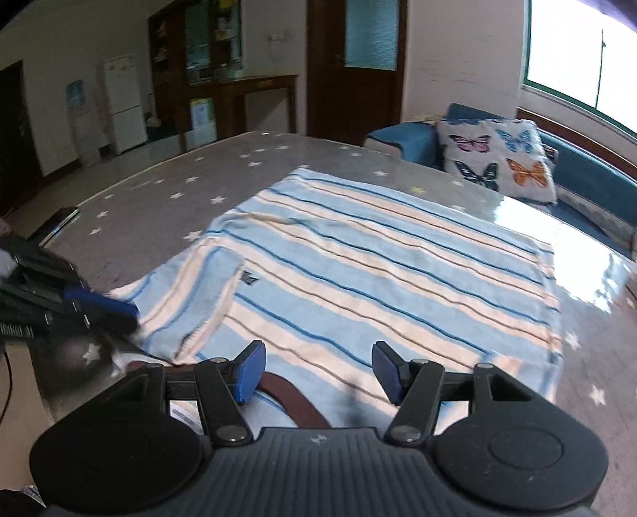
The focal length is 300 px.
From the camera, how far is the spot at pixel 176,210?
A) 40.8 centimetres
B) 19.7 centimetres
A
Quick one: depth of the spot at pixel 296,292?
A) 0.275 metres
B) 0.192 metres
A
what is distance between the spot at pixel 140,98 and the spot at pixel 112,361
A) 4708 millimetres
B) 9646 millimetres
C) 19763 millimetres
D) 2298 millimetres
A
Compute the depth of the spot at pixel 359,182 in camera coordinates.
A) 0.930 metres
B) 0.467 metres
B
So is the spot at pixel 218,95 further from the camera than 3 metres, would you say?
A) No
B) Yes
A
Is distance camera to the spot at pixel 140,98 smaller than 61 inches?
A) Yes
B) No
B
